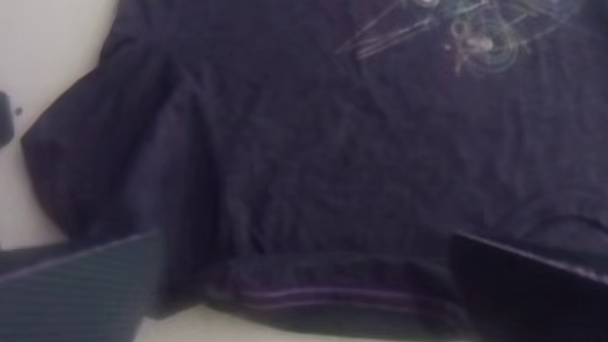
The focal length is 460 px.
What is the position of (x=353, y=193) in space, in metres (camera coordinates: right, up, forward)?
(0.030, -0.014, 0.281)

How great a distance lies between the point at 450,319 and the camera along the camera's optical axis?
255mm

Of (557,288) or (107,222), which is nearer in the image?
(557,288)

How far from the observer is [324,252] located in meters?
0.273

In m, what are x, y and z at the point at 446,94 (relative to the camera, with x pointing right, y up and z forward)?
(0.094, 0.049, 0.292)

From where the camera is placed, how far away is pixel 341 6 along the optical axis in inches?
12.25

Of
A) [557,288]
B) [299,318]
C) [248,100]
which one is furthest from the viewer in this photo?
[248,100]

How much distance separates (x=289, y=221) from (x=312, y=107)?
0.075 metres

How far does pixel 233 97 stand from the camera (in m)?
0.298

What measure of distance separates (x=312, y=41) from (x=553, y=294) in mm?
266

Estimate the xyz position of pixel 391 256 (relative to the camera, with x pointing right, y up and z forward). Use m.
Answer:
(0.052, -0.051, 0.269)

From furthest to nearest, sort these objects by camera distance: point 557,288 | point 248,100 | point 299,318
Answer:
point 248,100
point 299,318
point 557,288

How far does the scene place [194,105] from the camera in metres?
0.292

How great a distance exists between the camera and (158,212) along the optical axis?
263 mm

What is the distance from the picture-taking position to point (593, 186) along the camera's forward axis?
273mm

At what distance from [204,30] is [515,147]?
22.8 cm

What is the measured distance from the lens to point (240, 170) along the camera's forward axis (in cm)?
28.4

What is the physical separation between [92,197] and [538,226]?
28.4cm

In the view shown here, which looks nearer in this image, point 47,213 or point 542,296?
point 542,296

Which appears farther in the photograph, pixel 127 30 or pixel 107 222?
pixel 127 30

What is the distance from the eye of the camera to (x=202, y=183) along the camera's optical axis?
28.1cm

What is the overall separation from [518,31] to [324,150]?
0.552ft

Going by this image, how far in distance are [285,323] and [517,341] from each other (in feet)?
0.669
